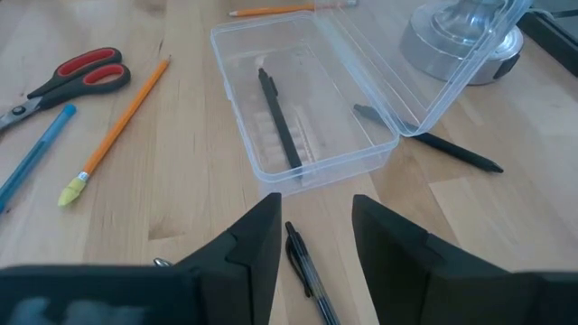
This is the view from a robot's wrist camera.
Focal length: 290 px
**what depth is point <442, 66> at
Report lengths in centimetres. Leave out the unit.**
33

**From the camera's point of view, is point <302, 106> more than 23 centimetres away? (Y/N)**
Y

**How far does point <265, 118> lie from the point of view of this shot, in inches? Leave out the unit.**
12

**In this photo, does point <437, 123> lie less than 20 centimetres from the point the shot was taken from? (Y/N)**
N

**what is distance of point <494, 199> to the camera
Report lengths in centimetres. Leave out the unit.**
25

